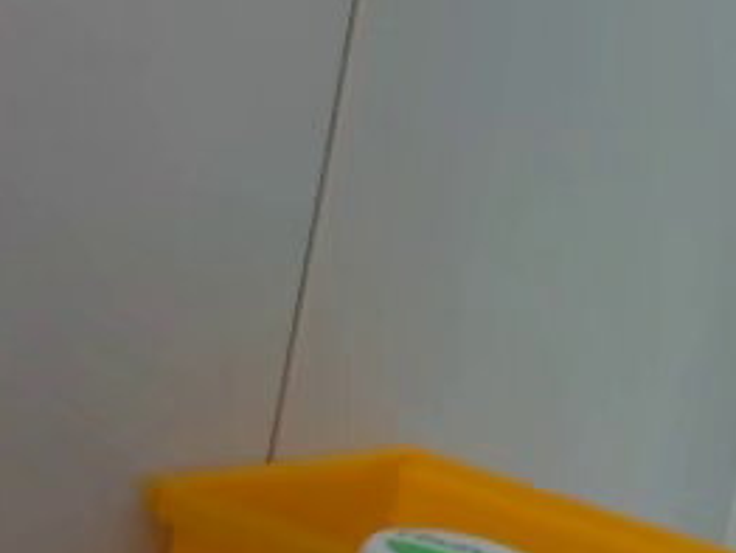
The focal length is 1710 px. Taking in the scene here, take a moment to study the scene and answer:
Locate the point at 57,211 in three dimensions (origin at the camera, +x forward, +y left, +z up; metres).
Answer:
(0.474, 0.084, 0.018)

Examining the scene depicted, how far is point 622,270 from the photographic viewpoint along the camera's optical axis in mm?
749

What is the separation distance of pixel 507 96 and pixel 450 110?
0.118 ft

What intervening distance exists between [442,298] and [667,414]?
0.226 metres

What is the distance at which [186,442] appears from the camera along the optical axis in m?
0.539

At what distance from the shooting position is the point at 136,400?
1.696 feet

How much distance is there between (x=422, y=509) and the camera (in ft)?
2.022

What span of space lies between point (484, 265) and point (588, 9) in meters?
0.112

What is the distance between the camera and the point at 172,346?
0.524 metres

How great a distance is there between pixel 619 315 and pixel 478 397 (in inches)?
4.30

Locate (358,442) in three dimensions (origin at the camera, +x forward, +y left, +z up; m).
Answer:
(0.615, 0.004, -0.060)

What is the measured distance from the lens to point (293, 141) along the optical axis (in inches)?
21.52

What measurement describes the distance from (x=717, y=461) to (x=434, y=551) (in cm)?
62.9

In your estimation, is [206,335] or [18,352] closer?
[18,352]

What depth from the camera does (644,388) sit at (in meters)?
0.794

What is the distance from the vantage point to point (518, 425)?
2.319ft

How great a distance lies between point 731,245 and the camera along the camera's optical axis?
83.6 cm

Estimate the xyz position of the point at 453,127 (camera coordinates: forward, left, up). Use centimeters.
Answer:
(61.7, -3.1, 5.4)

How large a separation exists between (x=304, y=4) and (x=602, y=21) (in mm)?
188
